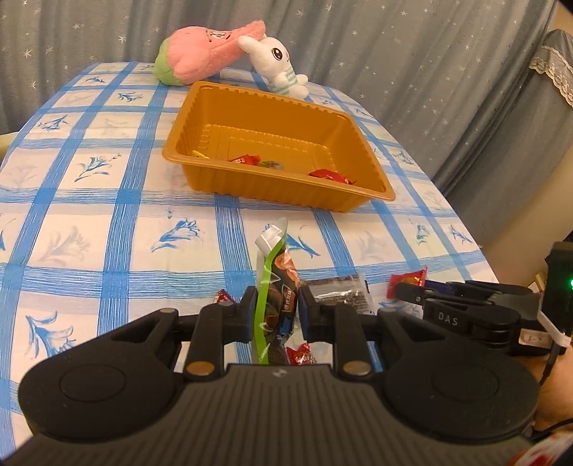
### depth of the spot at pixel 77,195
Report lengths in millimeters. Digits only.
243

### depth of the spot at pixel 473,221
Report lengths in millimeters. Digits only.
1144

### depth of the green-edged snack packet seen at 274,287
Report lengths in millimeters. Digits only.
146

